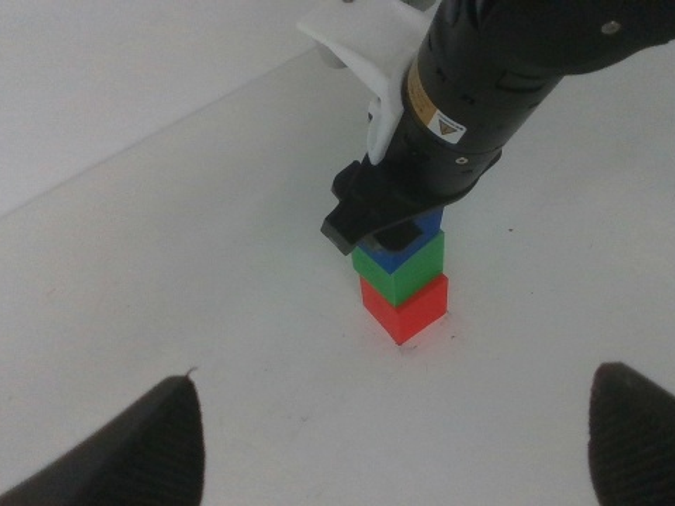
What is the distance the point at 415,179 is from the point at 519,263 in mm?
248

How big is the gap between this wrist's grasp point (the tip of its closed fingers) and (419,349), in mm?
388

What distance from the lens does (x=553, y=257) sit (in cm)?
52.9

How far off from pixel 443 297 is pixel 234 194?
0.242 metres

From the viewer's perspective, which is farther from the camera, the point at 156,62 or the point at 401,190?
the point at 156,62

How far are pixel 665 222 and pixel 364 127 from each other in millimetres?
299

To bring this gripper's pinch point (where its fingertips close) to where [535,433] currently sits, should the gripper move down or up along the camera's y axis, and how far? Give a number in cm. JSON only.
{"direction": "down", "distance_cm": 10.1}

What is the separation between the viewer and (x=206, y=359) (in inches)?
20.64

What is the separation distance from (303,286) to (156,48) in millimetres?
282

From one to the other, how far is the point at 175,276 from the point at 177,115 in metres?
0.208

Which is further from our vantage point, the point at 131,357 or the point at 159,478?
the point at 131,357

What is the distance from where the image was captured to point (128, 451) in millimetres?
90

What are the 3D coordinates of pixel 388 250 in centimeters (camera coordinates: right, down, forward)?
(3.4, -0.1, 42.1)

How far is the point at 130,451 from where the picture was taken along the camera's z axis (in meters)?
0.090

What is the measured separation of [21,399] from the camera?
0.529 meters

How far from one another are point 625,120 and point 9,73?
0.561 metres

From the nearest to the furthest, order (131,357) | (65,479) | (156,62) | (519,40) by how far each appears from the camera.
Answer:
(65,479) < (519,40) < (131,357) < (156,62)

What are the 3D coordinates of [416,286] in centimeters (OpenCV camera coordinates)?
(5.9, 2.5, 46.9)

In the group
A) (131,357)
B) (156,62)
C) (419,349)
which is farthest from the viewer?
(156,62)

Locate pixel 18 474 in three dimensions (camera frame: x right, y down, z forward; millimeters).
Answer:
(-237, 165, 493)

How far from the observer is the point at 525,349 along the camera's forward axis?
0.486m

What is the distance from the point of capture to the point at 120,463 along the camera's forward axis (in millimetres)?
87

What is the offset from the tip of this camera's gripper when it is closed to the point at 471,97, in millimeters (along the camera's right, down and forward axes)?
(38, -88, 119)

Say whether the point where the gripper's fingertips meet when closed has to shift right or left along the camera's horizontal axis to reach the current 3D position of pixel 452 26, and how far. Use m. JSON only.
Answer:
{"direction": "right", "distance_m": 0.028}

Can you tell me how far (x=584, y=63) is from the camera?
19.3cm

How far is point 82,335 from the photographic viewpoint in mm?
557

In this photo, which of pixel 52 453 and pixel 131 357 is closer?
pixel 52 453
